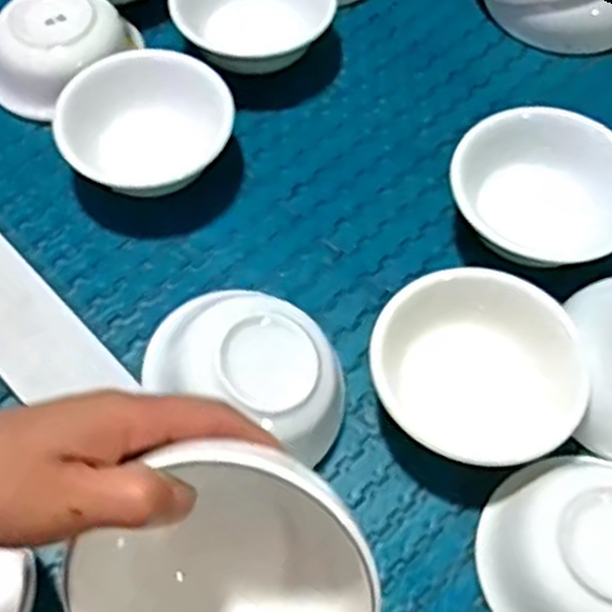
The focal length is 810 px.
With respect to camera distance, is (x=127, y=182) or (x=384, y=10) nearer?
(x=127, y=182)

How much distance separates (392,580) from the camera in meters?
0.418

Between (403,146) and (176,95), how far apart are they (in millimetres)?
159

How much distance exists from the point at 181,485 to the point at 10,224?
11.96 inches

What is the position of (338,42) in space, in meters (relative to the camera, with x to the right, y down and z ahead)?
(0.023, -0.193, 0.610)

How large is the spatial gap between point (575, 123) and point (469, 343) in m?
0.155

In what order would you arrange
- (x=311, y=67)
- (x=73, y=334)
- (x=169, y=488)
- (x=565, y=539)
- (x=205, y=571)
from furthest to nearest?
(x=311, y=67)
(x=73, y=334)
(x=565, y=539)
(x=205, y=571)
(x=169, y=488)

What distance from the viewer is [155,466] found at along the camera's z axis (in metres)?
0.277

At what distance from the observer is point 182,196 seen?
527mm

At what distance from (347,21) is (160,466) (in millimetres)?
445

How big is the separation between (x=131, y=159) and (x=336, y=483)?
235 mm

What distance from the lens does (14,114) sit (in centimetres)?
57.0

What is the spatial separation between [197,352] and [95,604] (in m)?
0.151

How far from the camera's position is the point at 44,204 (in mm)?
527

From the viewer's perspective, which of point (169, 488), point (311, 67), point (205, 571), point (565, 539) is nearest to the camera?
point (169, 488)

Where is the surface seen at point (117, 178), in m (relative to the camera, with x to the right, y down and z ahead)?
(-0.118, -0.079, 0.505)

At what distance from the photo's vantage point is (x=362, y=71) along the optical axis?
59.7 centimetres

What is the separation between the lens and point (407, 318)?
44.7cm

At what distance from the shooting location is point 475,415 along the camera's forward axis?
43.0 cm

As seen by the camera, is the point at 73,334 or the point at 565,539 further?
the point at 73,334

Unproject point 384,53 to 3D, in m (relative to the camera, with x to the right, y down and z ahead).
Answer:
(0.057, -0.184, 0.607)

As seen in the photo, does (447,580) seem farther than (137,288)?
No

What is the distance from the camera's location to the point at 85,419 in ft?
0.924
